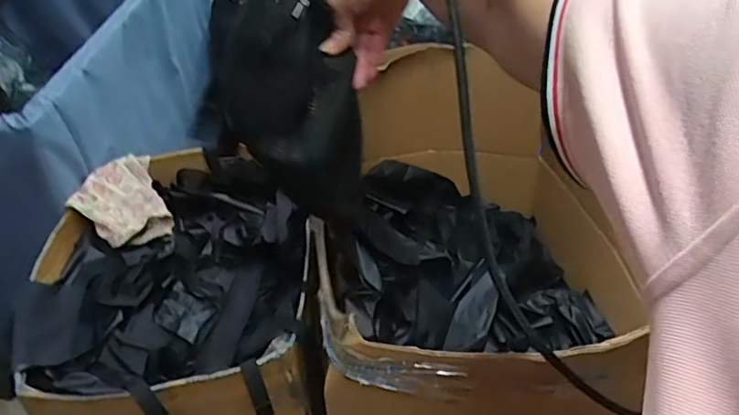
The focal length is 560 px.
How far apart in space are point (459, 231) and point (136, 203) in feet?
2.17

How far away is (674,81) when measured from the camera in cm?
17.8

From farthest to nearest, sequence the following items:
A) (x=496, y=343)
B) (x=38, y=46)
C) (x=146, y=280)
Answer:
(x=38, y=46) → (x=496, y=343) → (x=146, y=280)

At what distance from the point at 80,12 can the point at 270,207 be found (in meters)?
1.24

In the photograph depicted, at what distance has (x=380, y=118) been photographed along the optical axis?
112.5 cm

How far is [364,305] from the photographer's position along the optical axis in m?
0.99

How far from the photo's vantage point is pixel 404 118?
1.12 m

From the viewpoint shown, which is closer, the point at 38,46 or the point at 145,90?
the point at 145,90

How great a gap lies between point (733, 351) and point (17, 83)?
2.04 metres

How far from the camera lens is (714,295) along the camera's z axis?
0.16 metres

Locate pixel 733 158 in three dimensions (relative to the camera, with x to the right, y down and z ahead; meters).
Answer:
(0.100, -0.013, 0.154)

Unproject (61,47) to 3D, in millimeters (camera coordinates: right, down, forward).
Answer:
(-977, -510, 1779)

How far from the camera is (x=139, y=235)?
92.6 cm

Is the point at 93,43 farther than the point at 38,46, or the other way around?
the point at 38,46

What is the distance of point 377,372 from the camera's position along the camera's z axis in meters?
0.57

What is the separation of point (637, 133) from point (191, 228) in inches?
33.37

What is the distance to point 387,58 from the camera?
98.8 cm

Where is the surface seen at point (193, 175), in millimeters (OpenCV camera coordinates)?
(-320, -59, 1018)

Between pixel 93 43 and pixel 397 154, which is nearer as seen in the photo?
pixel 93 43

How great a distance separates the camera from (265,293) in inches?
34.13

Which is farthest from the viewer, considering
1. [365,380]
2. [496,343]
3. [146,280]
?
[496,343]

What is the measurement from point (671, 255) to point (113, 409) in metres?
0.68

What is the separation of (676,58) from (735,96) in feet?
0.10
